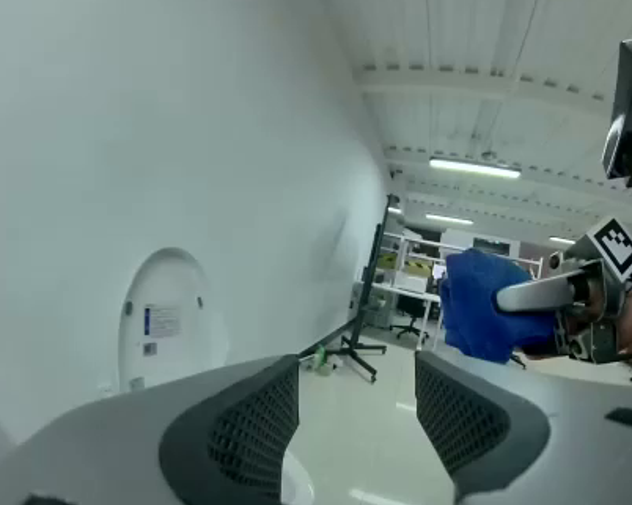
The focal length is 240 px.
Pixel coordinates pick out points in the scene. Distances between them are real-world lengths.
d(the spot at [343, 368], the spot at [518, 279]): 2.7 m
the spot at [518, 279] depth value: 0.2 m
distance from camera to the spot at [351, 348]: 2.6 m
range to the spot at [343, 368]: 2.5 m
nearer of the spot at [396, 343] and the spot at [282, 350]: The spot at [282, 350]
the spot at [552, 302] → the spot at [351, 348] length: 2.7 m
